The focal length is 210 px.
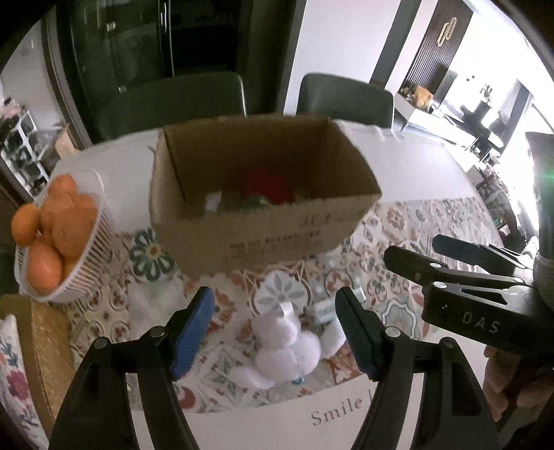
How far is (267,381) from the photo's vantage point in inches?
7.93

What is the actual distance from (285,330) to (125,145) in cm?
53.6

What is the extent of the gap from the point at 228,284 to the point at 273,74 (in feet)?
4.949

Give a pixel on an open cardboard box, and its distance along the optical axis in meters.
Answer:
[263, 194], 0.299 meters

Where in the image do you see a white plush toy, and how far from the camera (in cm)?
[286,350], 21.1 cm

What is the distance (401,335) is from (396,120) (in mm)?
2957

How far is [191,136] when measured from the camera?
23.7 cm

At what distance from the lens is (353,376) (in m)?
0.249

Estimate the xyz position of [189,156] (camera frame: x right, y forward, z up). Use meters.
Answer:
(-0.118, 0.265, 0.109)

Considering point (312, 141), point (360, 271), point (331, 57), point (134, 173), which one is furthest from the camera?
point (331, 57)

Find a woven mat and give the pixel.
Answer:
(45, 346)

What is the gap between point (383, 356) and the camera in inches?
2.58

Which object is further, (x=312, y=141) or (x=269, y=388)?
(x=312, y=141)

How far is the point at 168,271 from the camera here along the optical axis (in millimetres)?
287

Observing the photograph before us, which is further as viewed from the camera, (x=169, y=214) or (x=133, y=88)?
(x=133, y=88)

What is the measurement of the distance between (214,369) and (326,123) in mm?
374

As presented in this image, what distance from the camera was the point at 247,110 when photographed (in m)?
1.457

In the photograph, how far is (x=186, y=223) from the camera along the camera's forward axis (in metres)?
0.162

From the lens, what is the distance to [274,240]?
233 mm

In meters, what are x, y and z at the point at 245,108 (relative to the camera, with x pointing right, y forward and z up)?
(-0.075, 0.471, 0.325)
